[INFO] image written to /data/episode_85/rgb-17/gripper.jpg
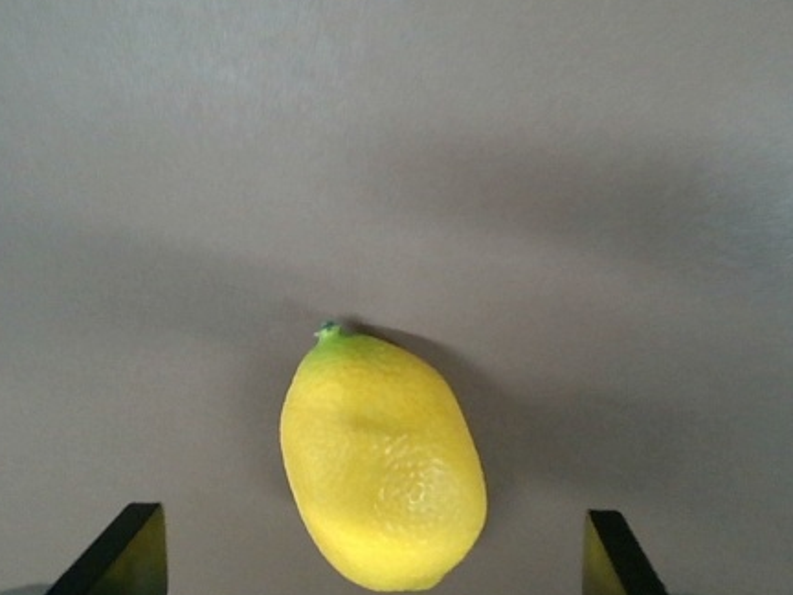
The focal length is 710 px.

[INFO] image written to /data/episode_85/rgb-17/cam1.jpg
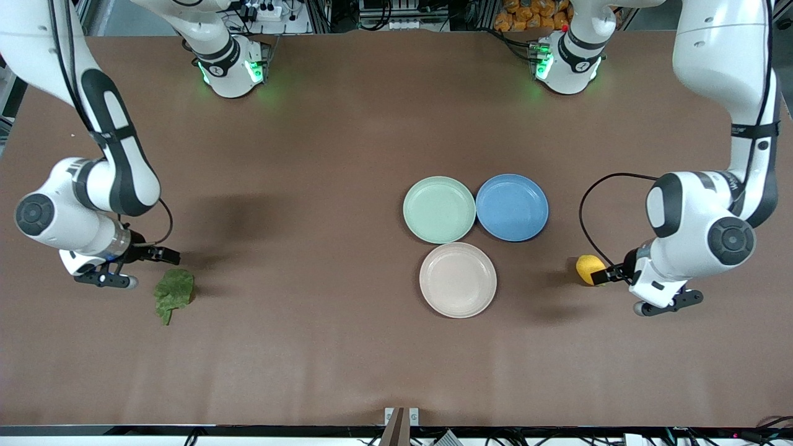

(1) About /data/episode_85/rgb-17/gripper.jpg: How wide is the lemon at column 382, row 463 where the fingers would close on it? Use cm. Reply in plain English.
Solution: Probably around 6.0 centimeters.
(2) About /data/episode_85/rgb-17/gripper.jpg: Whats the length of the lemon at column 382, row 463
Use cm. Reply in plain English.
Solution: It comes to about 9.1 centimeters.
